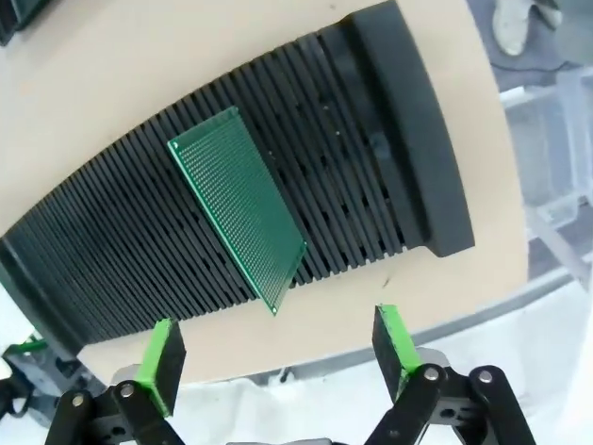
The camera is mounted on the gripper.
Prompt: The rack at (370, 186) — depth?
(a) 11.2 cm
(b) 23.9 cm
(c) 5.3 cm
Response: b

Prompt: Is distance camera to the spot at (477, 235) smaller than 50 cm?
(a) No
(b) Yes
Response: b

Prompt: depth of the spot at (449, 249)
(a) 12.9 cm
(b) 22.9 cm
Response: b

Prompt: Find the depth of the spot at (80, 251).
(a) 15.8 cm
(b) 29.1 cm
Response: b

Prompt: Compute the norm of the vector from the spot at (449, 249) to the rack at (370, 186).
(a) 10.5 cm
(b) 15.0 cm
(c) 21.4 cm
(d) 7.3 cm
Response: d

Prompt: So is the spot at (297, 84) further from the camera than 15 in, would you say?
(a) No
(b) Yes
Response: a

